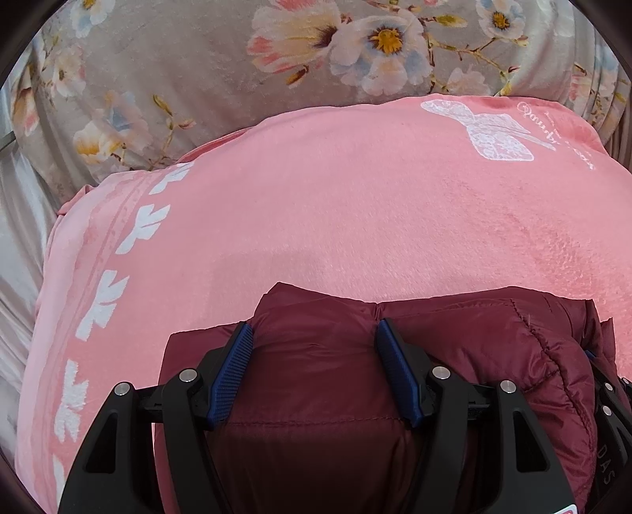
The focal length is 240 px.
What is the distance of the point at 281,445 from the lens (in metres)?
0.083

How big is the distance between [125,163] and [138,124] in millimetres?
131

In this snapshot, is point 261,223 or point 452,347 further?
point 261,223

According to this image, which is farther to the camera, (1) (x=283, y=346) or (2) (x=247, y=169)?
(2) (x=247, y=169)

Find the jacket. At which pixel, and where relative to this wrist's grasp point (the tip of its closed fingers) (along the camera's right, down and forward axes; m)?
(316, 379), offset (0.000, 0.018, -0.027)

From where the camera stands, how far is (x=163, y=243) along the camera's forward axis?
0.924 feet

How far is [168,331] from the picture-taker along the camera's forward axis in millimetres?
178

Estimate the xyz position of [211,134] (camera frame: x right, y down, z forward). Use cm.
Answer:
(-23.8, -29.2, 45.1)

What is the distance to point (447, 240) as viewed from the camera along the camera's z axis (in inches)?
6.87

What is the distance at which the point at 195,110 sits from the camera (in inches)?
15.17

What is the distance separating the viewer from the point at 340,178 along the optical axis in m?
0.265

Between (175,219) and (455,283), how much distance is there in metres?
0.357

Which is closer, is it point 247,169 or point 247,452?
point 247,452

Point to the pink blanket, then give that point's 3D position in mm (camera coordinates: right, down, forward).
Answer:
(335, 205), at (18, -59, 237)

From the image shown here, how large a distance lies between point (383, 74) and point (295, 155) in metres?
0.289

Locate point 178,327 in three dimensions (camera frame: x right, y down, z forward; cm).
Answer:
(-11.8, 5.3, 17.9)

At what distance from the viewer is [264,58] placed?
1.035ft

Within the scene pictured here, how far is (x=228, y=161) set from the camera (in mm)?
374

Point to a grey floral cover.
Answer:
(190,59)

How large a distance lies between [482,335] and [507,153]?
0.957 ft
